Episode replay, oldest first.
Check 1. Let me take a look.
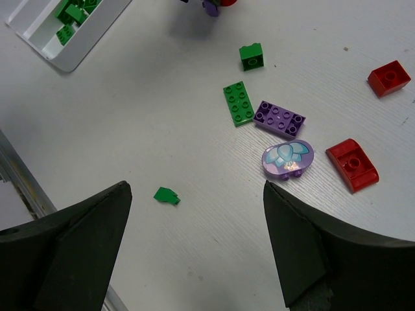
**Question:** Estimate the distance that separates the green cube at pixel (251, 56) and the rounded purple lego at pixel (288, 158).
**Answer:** That's roughly 15.7 centimetres.

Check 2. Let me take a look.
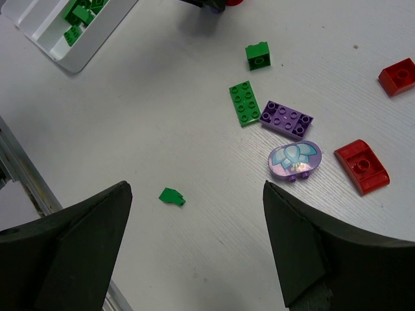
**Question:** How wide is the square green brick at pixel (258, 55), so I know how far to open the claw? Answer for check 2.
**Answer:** I'd estimate 3.2 centimetres.

